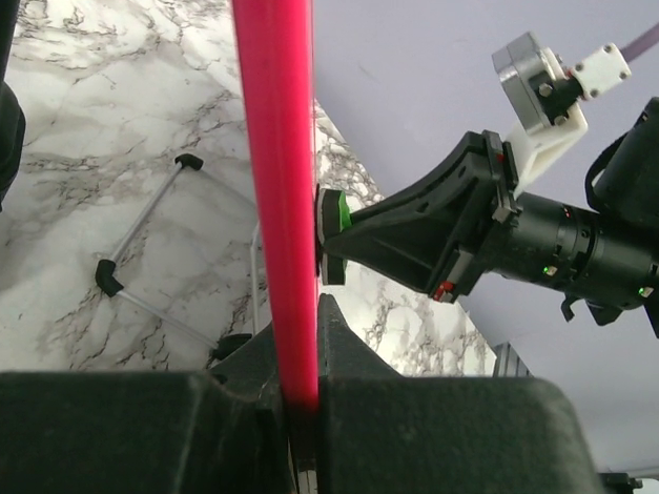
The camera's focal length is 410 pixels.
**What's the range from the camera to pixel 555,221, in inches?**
About 9.7in.

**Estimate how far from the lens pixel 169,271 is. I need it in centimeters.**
I'd estimate 31.3cm.

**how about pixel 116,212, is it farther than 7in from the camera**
Yes.

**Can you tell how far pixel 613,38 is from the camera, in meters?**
About 0.461m.

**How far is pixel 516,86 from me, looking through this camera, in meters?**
Maybe 0.203m.

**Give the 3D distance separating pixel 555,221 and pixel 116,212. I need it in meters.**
Somewhere around 0.300m.

